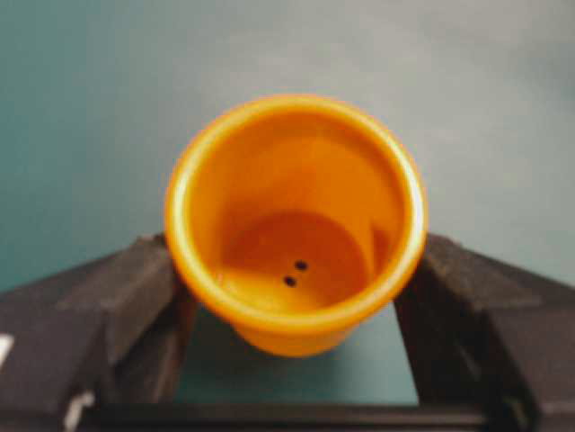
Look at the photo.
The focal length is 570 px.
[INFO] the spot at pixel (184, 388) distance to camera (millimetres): 174
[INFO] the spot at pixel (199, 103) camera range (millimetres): 206
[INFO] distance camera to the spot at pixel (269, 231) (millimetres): 162
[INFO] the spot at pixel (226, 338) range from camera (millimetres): 180
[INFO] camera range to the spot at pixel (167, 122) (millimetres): 203
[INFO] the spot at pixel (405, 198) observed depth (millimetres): 118
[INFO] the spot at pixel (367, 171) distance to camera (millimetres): 133
